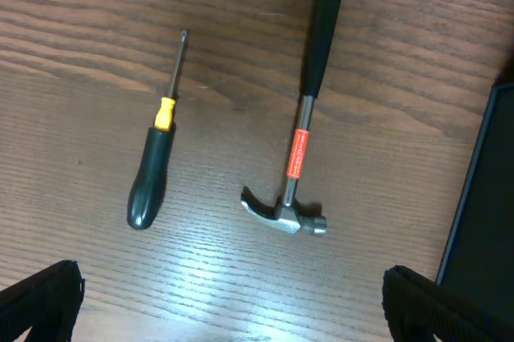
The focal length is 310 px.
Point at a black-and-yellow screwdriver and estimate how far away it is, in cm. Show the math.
Position in the image: (153, 162)
Opposite edges: (138, 229), (187, 32)
Apparent span = √((187 - 138)² + (229 - 32)²) = 203 px
True span ≈ 15.1 cm
Depth = focal length × true span / apparent span = 310 × 15.1 / 203 = 23.1 cm
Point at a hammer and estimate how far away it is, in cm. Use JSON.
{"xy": [293, 180], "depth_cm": 22.7}
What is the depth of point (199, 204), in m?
0.244
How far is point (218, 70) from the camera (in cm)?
23.3
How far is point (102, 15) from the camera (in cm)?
23.1
